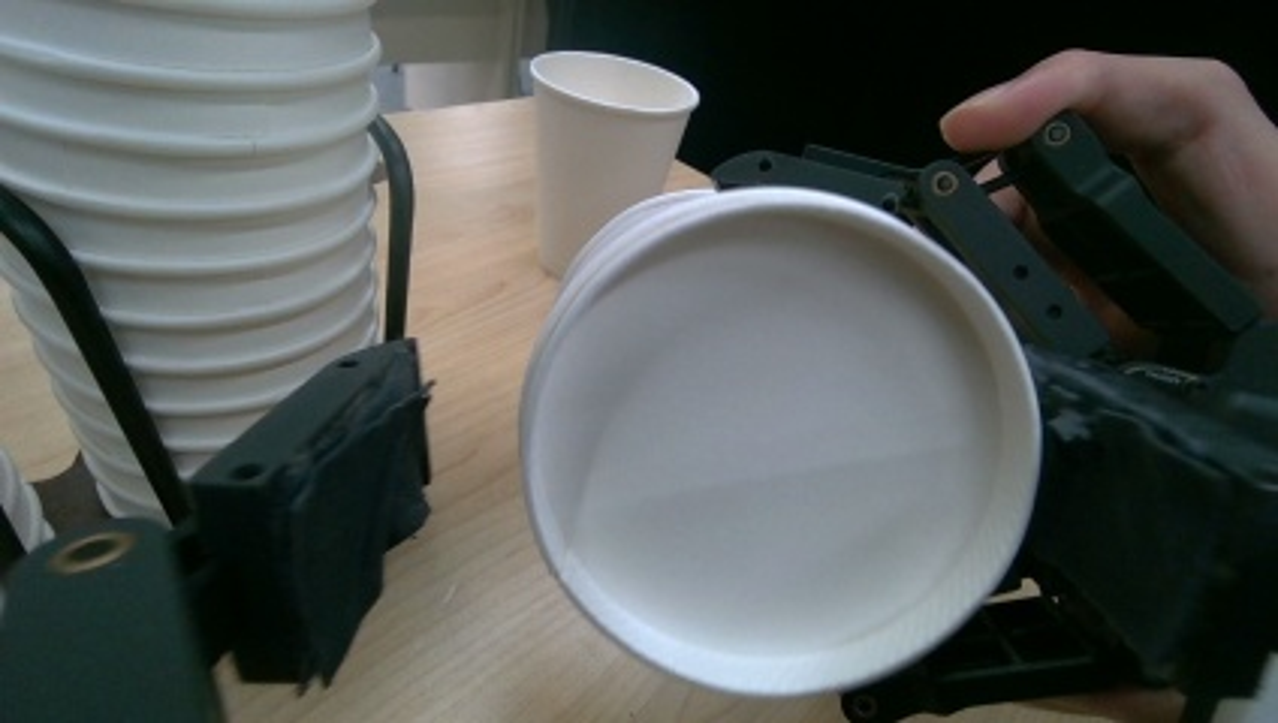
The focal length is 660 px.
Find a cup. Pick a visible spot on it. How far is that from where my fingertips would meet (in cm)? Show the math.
Where the fingertips would meet: at (694, 405), depth: about 11.4 cm
Cup: at (589, 179), depth: about 33.6 cm
Ahead = object depth - fingertip depth = 33.6 - 11.4 = 22.2 cm
Right of the fingertips: about -3.5 cm
Down from the fingertips: about -10.1 cm
Total distance = sqrt(ahead^2 + right^2 + down^2) = sqrt(22.2^2 + (-3.5)^2 + (-10.1)^2) = 24.6 cm
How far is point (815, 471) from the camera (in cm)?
8.8
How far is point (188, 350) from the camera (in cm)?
15.7
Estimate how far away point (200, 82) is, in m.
0.124
